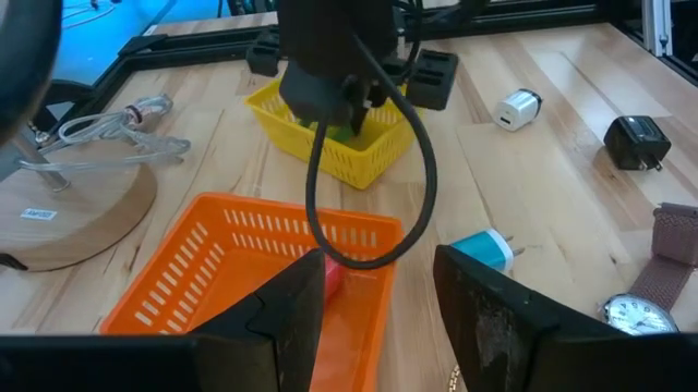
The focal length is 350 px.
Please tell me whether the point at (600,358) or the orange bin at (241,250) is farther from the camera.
The orange bin at (241,250).
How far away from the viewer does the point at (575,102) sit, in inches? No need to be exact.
15 in.
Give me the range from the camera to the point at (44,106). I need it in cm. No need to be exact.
45 cm.
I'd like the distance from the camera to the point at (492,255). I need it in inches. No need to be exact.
9 in.
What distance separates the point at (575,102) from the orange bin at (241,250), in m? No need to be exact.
0.38 m.
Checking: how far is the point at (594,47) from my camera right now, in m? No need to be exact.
0.47 m.
